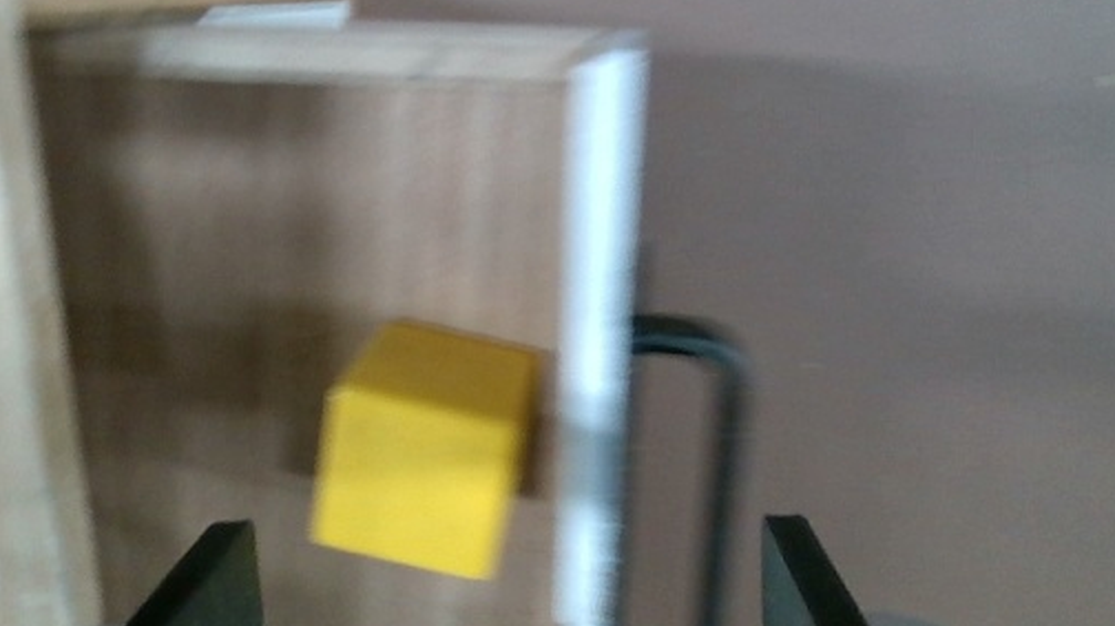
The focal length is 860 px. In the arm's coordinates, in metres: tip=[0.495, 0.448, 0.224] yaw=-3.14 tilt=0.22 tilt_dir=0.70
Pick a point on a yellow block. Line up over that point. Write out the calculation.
Yellow block: at (432, 405)
Spot straight below the gripper: (566, 382)
Offset right in the picture ≈ -0.028 m
Offset up in the picture ≈ 0.005 m, ignoring height (the point only appears below the landing spot because of the viewpoint)
Picture right, in the arm's axes = (cos(yaw), sin(yaw)) = (cos(-3.14), sin(-3.14)) = (-1.000, -0.002)
Picture up, in the arm's axes = (-sin(yaw), cos(yaw)) = (0.002, -1.000)
Move = offset right × picture right + offset up × picture up = -0.028 × (-1.000, -0.002) + 0.005 × (0.002, -1.000) = (0.028, -0.005) m
Target = tip + move = (0.495, 0.448) + (0.028, -0.005) = (0.523, 0.443) m
Distance to move = √(0.028² + (-0.005)²) = 0.028 m
Lined up before moving (within 0.02 m)? 0.028 ≥ 0.02, so no
